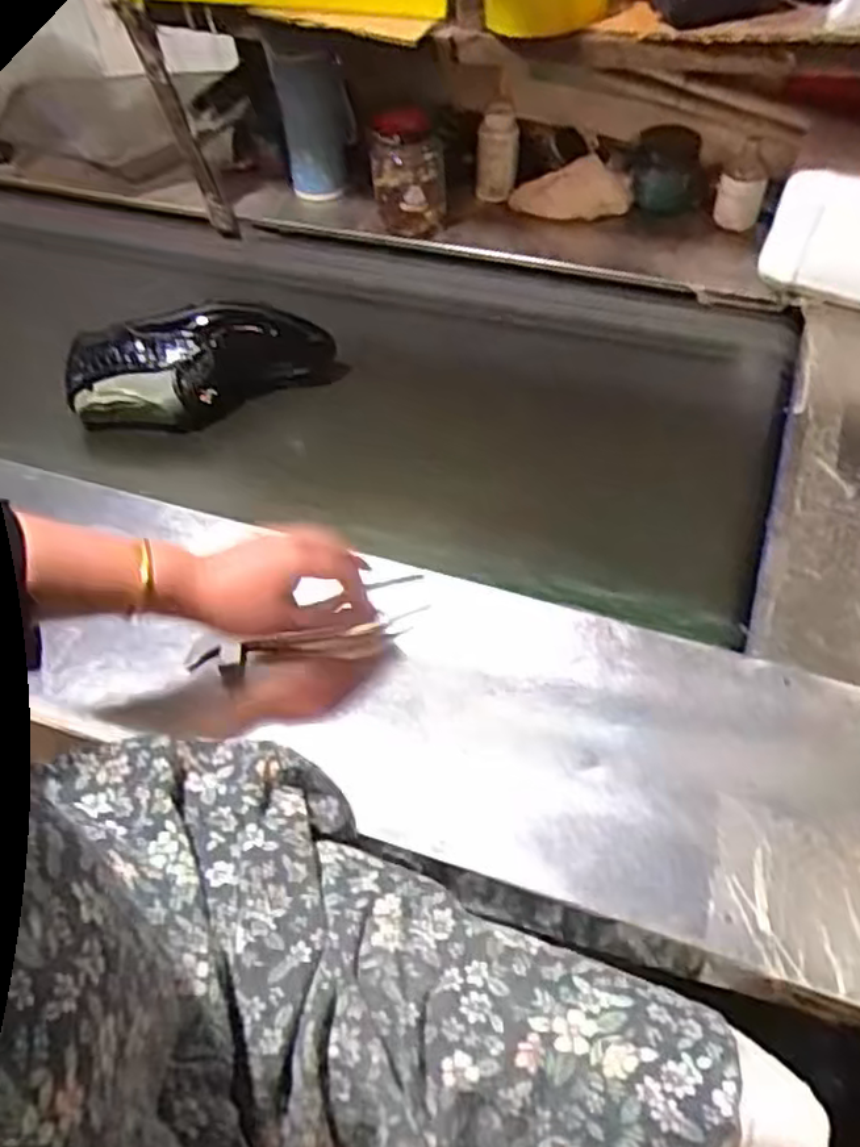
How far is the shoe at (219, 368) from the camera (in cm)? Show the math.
Edges: (67, 398), (333, 337)
Physical size across the view ≈ 27.6 cm
Size in pixels = √((333 - 67)² + (398 - 337)²) = 273 px
Focal length ≈ 900 px
Distance from the camera = focal length · physical size / size in pixels = 900 · 27.6 / 273 = 91.0 cm
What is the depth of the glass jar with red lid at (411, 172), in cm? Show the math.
Edges: (403, 106), (416, 239)
Physical size across the view ≈ 15.5 cm
Size in pixels = √((416 - 403)² + (239 - 106)²) = 134 px
Distance from the camera = focal length · physical size / size in pixels = 900 · 15.5 / 134 = 104.1 cm
